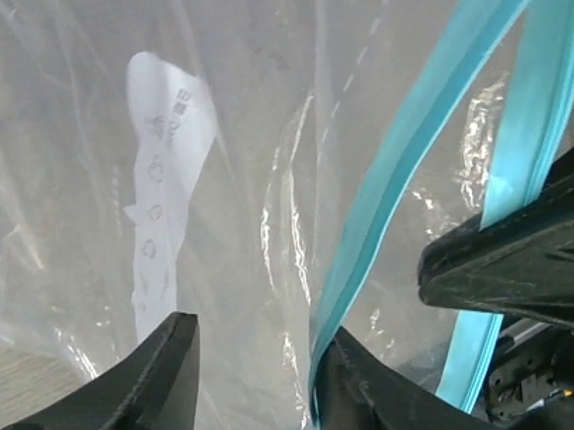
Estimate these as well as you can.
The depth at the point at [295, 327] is 39.0 centimetres.
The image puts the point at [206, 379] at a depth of 36.6 centimetres.
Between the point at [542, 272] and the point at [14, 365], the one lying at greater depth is the point at [14, 365].
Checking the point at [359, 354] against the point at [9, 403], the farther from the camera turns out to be the point at [9, 403].
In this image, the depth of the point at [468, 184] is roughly 43.2 centimetres.
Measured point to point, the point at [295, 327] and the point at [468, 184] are 17.3 centimetres apart.
